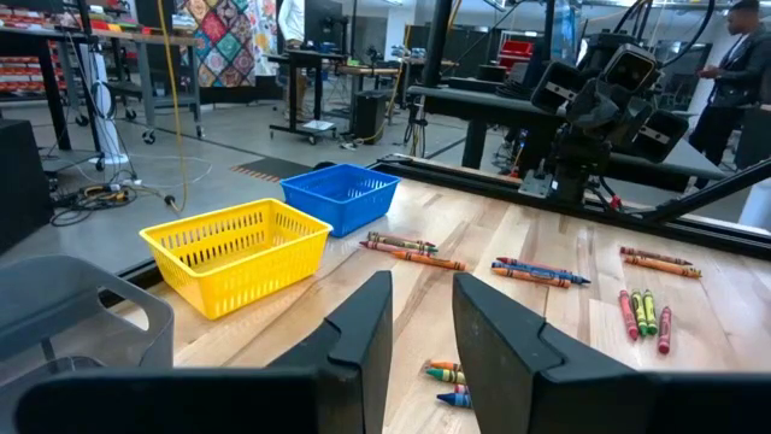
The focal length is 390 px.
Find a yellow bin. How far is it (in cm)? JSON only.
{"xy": [247, 265], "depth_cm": 34.2}
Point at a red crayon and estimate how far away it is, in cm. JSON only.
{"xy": [628, 314], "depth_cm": 41.2}
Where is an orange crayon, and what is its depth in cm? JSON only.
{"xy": [440, 263], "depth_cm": 47.8}
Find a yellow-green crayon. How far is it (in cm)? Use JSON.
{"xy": [648, 294], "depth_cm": 45.0}
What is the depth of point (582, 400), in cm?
4.9
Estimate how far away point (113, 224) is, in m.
2.238
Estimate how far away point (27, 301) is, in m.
0.260
